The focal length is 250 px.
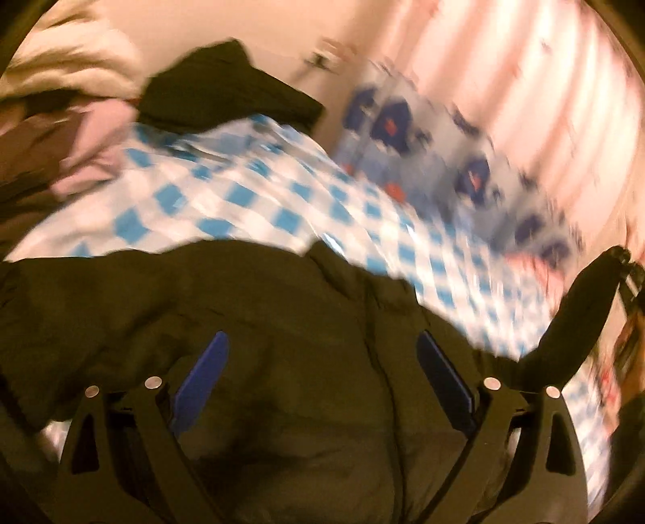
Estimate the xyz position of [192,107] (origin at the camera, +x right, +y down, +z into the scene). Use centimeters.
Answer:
(-31.2, -37.9, 45.9)

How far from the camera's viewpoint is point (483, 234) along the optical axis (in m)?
1.001

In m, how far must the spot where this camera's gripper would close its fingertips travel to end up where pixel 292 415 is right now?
0.116

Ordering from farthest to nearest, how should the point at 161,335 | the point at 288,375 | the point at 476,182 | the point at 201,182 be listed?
the point at 476,182 → the point at 201,182 → the point at 288,375 → the point at 161,335

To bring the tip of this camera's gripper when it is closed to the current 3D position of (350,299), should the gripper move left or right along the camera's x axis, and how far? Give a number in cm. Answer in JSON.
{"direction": "right", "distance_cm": 4.2}

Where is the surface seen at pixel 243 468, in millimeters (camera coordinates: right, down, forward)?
(-59, 157, 134)

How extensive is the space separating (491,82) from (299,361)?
117.7 centimetres

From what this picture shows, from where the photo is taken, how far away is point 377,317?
0.372m

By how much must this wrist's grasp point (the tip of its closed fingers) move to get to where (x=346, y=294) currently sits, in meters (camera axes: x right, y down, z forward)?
(0.038, 0.010, 0.231)

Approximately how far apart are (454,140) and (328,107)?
1.800 ft

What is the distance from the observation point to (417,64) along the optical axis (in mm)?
668

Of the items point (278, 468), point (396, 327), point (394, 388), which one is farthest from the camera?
point (396, 327)

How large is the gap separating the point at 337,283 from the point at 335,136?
0.742 metres

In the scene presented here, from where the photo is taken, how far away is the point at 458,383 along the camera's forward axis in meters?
0.075

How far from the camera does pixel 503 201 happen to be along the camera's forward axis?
0.898 meters

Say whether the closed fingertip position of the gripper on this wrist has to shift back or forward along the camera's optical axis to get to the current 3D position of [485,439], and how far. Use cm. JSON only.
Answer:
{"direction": "back", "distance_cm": 8.5}

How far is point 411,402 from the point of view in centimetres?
27.0

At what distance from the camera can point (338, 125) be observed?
0.890 meters

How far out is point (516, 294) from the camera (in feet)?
2.333

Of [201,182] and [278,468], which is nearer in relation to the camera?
[278,468]

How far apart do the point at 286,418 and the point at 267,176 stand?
497 millimetres

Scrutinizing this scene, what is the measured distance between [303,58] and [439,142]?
2.230 ft

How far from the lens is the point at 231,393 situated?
0.178m

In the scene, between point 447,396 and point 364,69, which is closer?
point 447,396

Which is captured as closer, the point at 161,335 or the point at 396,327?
the point at 161,335

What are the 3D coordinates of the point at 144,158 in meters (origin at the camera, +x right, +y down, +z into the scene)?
(-0.326, -0.194, 0.343)

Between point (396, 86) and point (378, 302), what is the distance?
82.3 cm
